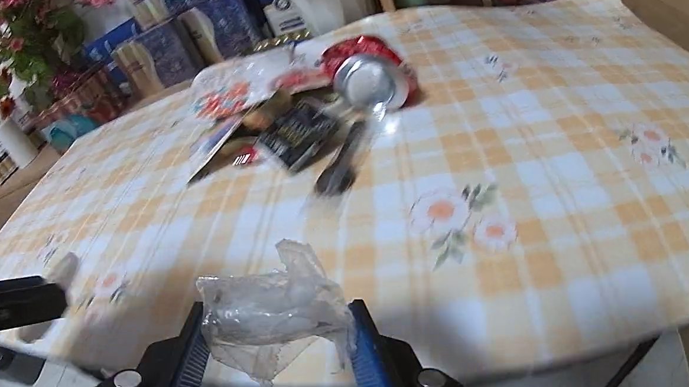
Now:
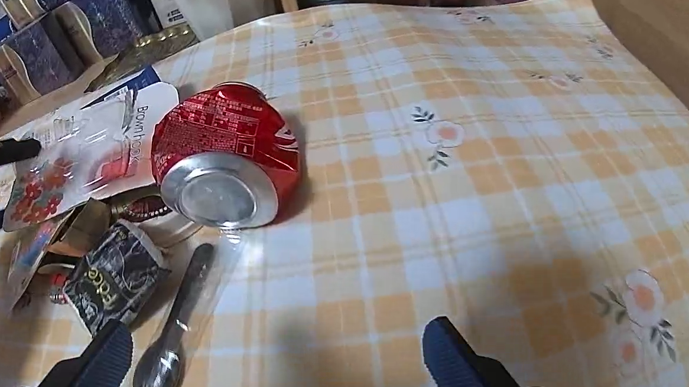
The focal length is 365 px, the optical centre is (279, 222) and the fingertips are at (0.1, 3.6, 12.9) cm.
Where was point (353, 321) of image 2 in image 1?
[464, 141]
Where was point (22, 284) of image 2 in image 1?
[204, 159]
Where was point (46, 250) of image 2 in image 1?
[239, 124]
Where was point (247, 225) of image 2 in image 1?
[389, 106]
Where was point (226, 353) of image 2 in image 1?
[384, 164]
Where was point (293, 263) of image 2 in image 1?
[421, 123]
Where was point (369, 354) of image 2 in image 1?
[477, 153]
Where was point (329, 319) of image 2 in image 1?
[449, 141]
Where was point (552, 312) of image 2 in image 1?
[586, 135]
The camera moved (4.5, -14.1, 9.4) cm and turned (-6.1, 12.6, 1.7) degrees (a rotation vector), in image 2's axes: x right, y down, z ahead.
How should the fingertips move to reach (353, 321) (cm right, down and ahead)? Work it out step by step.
In image 1: (464, 141)
Lens distortion: too large to triangulate
Depth ≈ 17.1 cm
Right of the camera ≈ 3.6 cm
Down from the camera ≈ 4.9 cm
From the fingertips = (right, down, depth) - fingertips = (3.6, 4.9, 17.1) - (0.1, 3.6, 12.9) = (3.5, 1.3, 4.2) cm
Would closing now pinch that exact spot? no
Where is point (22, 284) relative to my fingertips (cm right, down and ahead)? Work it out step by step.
In image 1: (204, 159)
Lens distortion: too large to triangulate
Depth ≈ 22.1 cm
Right of the camera ≈ -19.2 cm
Down from the camera ≈ 4.6 cm
From the fingertips = (right, down, depth) - fingertips = (-19.2, 4.6, 22.1) - (0.1, 3.6, 12.9) = (-19.3, 1.0, 9.2) cm
Would closing now pinch that exact spot? no
